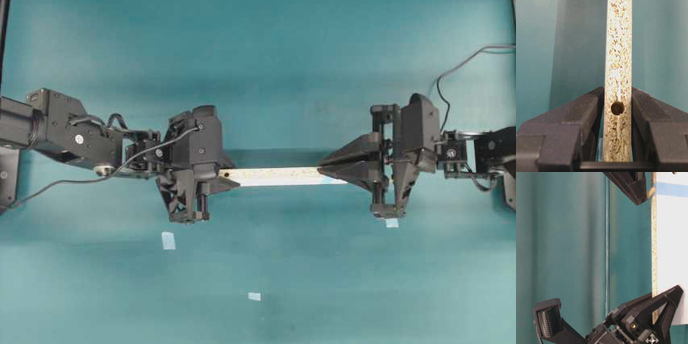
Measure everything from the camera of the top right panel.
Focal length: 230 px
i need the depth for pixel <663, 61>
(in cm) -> 18.1 cm
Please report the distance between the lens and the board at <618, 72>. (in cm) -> 12.8 cm
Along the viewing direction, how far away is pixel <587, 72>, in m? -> 0.179 m
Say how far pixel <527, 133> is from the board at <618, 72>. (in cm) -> 6.6 cm
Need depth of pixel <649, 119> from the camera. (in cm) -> 8.6 cm
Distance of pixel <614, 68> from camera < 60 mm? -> No
